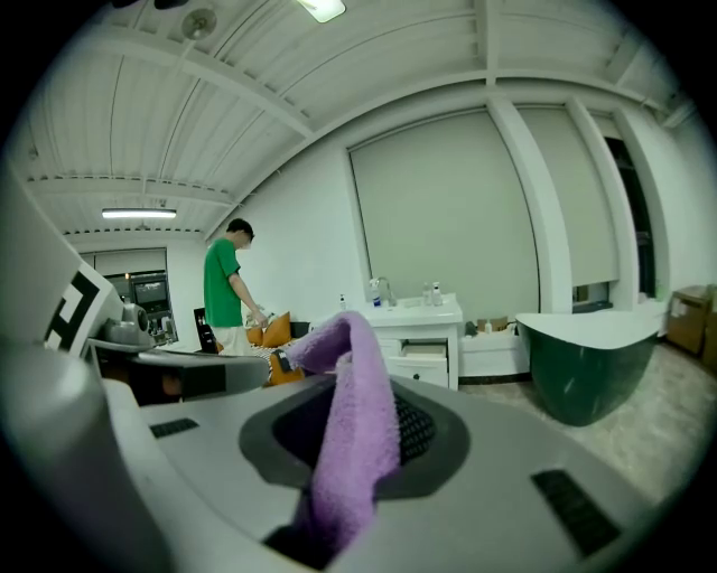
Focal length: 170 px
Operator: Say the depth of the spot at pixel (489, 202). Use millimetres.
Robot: 1152 millimetres.
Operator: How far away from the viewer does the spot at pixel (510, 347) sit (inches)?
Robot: 41 inches.
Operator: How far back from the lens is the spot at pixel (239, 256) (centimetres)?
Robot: 252 centimetres.
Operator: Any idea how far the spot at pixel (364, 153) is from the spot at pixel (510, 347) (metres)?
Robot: 2.32 metres.
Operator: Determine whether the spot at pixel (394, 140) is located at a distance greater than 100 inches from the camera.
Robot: No.
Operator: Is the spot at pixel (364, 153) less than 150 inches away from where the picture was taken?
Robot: Yes.
